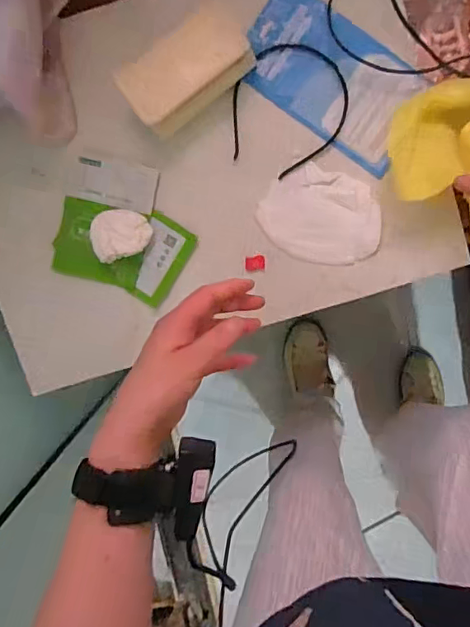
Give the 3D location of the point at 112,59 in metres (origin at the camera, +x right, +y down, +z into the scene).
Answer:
(-0.131, -0.273, 0.538)

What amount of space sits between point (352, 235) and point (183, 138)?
22.4 cm

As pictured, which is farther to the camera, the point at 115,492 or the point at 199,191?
the point at 199,191

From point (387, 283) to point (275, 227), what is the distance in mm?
150

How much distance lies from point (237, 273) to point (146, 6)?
0.301 meters

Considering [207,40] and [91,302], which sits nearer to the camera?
[207,40]

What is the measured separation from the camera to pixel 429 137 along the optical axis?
1.634 ft

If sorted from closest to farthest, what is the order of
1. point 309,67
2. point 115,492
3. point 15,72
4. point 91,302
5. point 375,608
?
point 375,608 → point 115,492 → point 15,72 → point 309,67 → point 91,302

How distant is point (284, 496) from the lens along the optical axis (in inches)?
27.00

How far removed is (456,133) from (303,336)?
27.08 inches

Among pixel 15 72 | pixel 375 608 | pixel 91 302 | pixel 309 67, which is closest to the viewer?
pixel 375 608

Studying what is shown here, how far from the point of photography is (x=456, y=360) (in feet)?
3.812

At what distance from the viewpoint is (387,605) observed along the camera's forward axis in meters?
0.305

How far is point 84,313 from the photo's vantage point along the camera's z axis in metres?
0.634

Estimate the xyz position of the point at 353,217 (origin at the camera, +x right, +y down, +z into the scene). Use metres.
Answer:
(0.138, -0.112, 0.575)

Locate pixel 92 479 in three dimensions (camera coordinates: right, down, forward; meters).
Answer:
(-0.096, 0.113, 0.379)

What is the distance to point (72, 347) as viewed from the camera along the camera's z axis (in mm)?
639

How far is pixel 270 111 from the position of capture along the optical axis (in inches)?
21.90

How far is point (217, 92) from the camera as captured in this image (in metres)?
0.540

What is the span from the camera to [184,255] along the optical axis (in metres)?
0.607

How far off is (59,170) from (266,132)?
0.785 ft

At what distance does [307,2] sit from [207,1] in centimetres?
12.0

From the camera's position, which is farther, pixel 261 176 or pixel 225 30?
pixel 261 176
